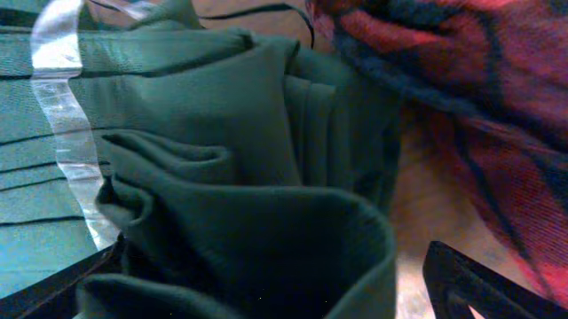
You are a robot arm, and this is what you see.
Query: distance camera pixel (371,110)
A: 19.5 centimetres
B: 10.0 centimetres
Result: B
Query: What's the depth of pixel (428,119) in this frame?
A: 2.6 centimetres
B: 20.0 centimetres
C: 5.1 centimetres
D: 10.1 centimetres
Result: D
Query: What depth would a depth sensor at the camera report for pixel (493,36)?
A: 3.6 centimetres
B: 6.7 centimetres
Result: B
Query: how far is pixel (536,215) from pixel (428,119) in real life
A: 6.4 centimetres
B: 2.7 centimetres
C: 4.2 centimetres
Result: C
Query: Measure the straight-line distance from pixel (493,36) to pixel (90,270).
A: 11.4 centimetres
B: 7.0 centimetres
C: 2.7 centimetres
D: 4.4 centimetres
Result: A
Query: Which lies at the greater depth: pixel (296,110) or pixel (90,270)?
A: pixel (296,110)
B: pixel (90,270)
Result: A
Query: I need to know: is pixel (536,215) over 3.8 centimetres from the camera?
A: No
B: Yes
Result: B
